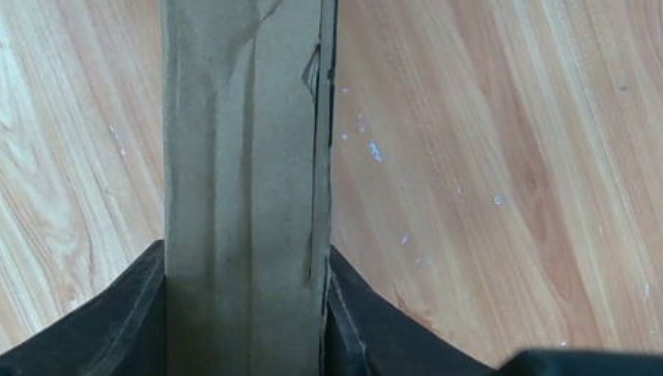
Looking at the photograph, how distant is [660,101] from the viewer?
10.37 inches

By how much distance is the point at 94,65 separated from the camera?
23.0cm

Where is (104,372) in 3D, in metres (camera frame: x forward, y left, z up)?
(0.073, 0.028, -0.023)

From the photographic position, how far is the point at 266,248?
0.114 meters

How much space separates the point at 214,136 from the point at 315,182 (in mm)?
20

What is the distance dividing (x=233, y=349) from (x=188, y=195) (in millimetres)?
31

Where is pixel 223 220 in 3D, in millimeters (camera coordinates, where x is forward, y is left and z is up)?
(113, 20, -6)

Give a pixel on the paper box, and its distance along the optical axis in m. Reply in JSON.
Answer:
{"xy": [247, 129], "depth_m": 0.111}

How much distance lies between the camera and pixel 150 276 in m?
0.113

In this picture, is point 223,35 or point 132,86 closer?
point 223,35

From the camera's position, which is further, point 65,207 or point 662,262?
point 662,262

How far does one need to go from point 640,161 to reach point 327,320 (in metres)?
0.202

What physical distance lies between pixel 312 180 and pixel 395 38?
146 millimetres

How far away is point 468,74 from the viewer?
0.251 metres

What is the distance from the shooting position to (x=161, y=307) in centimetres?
11.4

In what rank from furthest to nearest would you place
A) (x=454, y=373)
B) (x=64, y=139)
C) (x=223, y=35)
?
1. (x=64, y=139)
2. (x=223, y=35)
3. (x=454, y=373)

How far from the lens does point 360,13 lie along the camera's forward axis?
24.1cm

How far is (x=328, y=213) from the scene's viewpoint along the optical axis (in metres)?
0.116
